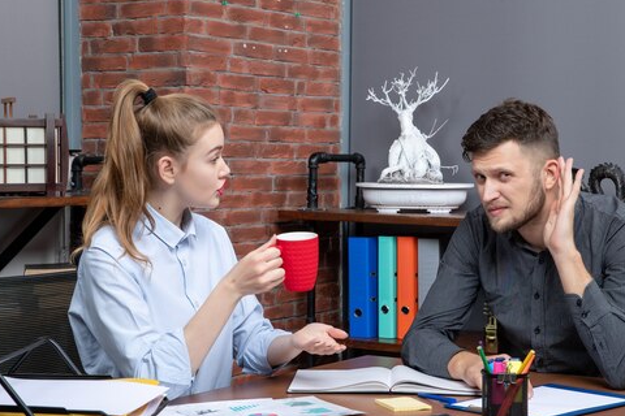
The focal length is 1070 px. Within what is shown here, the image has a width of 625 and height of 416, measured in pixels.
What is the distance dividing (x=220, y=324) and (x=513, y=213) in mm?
729

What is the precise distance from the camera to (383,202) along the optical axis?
3.79 meters

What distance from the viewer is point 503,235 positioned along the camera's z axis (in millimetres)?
2527

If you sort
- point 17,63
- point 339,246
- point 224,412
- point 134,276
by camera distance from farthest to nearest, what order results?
point 339,246, point 17,63, point 134,276, point 224,412

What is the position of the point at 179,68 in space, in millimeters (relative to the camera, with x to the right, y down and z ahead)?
(-444, -465, 3557)

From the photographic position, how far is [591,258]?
241 centimetres

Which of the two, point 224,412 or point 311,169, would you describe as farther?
point 311,169

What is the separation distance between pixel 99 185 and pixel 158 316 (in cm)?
31

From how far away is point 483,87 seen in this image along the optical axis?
393 centimetres

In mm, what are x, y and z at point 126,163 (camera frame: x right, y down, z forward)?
(-397, -96, 2286)

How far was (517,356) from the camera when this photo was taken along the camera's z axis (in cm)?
249

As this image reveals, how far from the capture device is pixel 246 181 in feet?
12.4

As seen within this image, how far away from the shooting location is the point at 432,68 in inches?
160

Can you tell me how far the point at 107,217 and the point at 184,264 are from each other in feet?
0.65

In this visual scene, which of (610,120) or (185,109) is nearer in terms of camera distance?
(185,109)

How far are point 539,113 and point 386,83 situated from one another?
1.71 metres

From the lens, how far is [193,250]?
2.37 meters

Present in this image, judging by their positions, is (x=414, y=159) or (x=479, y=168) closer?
(x=479, y=168)

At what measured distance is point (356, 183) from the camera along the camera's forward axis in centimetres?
404

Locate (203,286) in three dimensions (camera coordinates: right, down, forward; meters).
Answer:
(-0.24, 0.17, 2.36)

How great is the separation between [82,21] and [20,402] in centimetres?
258

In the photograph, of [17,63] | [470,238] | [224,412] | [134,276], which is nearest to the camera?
[224,412]

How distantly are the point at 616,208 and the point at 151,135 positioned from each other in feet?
3.50
